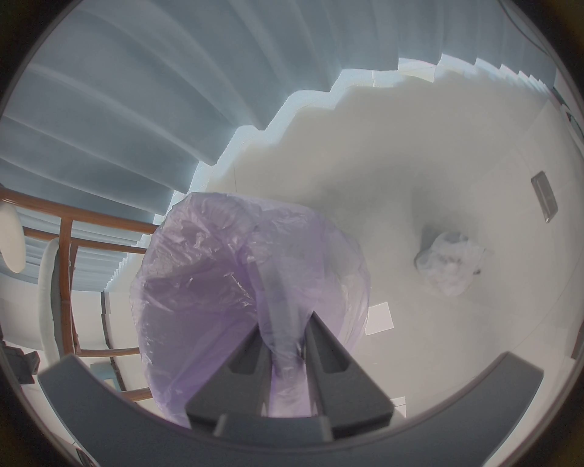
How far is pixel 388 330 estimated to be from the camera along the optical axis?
22.0 centimetres

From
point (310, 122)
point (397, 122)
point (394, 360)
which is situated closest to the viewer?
point (394, 360)

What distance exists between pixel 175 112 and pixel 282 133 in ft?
0.945

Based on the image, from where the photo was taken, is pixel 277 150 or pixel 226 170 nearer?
pixel 277 150

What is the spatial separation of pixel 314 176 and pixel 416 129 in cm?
25.7

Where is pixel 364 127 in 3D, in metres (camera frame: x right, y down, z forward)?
(0.167, -0.242, 0.292)

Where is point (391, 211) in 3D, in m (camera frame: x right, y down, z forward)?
(0.183, -0.041, 0.254)

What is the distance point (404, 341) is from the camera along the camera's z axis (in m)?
0.203

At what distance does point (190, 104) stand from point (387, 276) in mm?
590

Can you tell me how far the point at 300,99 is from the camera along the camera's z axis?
0.382 m

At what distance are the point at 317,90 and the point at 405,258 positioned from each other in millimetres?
489

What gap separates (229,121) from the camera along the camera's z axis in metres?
0.395

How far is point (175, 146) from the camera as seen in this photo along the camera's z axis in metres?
0.397

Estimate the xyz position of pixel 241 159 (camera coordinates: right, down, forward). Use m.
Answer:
(-0.152, -0.227, 0.437)

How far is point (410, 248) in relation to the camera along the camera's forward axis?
232mm

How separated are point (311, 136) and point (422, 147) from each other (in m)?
0.257

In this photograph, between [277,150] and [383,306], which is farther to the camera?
[277,150]

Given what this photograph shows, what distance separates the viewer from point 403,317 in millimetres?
215

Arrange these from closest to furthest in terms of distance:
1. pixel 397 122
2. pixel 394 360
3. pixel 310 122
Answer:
1. pixel 394 360
2. pixel 397 122
3. pixel 310 122

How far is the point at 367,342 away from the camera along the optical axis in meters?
0.232

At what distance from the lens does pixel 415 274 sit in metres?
0.220

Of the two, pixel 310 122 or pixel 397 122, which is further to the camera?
pixel 310 122

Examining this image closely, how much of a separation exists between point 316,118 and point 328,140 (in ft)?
0.298
